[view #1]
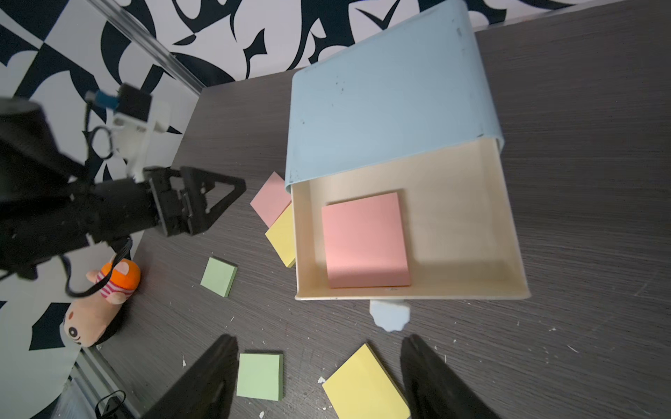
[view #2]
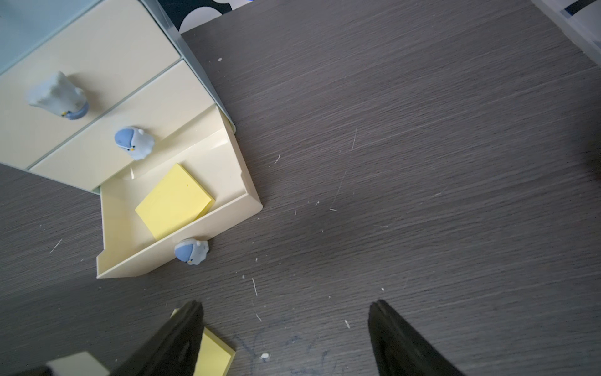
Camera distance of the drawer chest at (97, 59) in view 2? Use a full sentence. The drawer chest at (97, 59) in view 2 lies at roughly 150 millimeters from the camera.
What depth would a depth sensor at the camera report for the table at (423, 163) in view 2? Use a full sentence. Looking through the camera, the table at (423, 163) in view 2 is about 214 millimeters away.
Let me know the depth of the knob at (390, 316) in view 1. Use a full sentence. The range from the camera to the knob at (390, 316) in view 1 is 178 millimeters.
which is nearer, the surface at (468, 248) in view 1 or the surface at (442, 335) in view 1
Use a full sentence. Between the surface at (468, 248) in view 1 and the surface at (442, 335) in view 1, the lens is nearest to the surface at (468, 248) in view 1.
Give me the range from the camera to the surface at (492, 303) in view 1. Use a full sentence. Looking through the camera, the surface at (492, 303) in view 1 is about 253 millimeters away.
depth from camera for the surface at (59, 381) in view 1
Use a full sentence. The z-distance from the camera to the surface at (59, 381) in view 1 is 579 millimeters.
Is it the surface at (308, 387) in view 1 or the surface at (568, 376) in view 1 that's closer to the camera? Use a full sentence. When the surface at (308, 387) in view 1 and the surface at (568, 376) in view 1 are compared by distance to the camera, the closer is the surface at (568, 376) in view 1.
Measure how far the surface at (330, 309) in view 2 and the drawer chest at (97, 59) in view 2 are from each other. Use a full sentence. The actual distance between the surface at (330, 309) in view 2 and the drawer chest at (97, 59) in view 2 is close to 261 millimeters.
